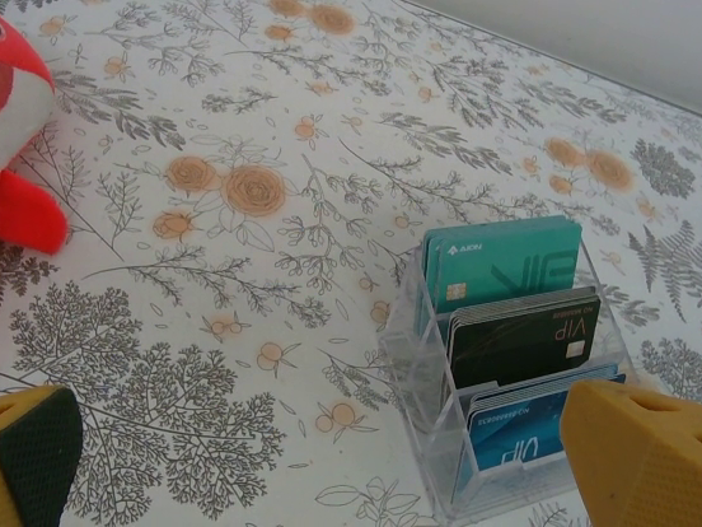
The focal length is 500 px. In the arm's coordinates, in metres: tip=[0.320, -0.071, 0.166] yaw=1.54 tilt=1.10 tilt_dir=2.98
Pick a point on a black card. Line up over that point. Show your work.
Black card: pixel (524, 343)
Spot straight below the gripper: (232, 511)
Gap right in the picture ~ 0.128 m
Gap up in the picture ~ 0.068 m
Picture right, in the arm's axes = (cos(yaw), sin(yaw)) = (cos(1.54), sin(1.54)) = (0.031, 1.000)
Picture up, in the arm's axes = (-sin(yaw), cos(yaw)) = (-1.000, 0.031)
Move = gap right * picture right + gap up * picture up = 0.128 * (0.031, 1.000) + 0.068 * (-1.000, 0.031) = (-0.064, 0.130) m
New position = tip + move = (0.320, -0.071) + (-0.064, 0.130) = (0.256, 0.059) m
Distance to move = sqrt((-0.064)**2 + 0.130**2) = 0.145 m
Lined up to begin with (within 0.02 m)? 0.145 >= 0.02, so no
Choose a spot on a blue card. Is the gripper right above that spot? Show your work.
Blue card: pixel (524, 432)
Spot straight below the gripper: (232, 511)
Gap right in the picture ~ 0.127 m
Gap up in the picture ~ 0.030 m
Picture right, in the arm's axes = (cos(yaw), sin(yaw)) = (cos(1.54), sin(1.54)) = (0.031, 1.000)
Picture up, in the arm's axes = (-sin(yaw), cos(yaw)) = (-1.000, 0.031)
Move = gap right * picture right + gap up * picture up = 0.127 * (0.031, 1.000) + 0.030 * (-1.000, 0.031) = (-0.026, 0.128) m
New position = tip + move = (0.320, -0.071) + (-0.026, 0.128) = (0.294, 0.057) m
Distance to move = sqrt((-0.026)**2 + 0.128**2) = 0.131 m
Lined up (within 0.02 m)? 0.131 >= 0.02, so no
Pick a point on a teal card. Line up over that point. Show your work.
Teal card: pixel (505, 260)
Spot straight below the gripper: (232, 511)
Gap right in the picture ~ 0.120 m
Gap up in the picture ~ 0.105 m
Picture right, in the arm's axes = (cos(yaw), sin(yaw)) = (cos(1.54), sin(1.54)) = (0.031, 1.000)
Picture up, in the arm's axes = (-sin(yaw), cos(yaw)) = (-1.000, 0.031)
Move = gap right * picture right + gap up * picture up = 0.120 * (0.031, 1.000) + 0.105 * (-1.000, 0.031) = (-0.101, 0.123) m
New position = tip + move = (0.320, -0.071) + (-0.101, 0.123) = (0.219, 0.052) m
Distance to move = sqrt((-0.101)**2 + 0.123**2) = 0.159 m
Lined up to begin with (within 0.02 m)? 0.159 >= 0.02, so no
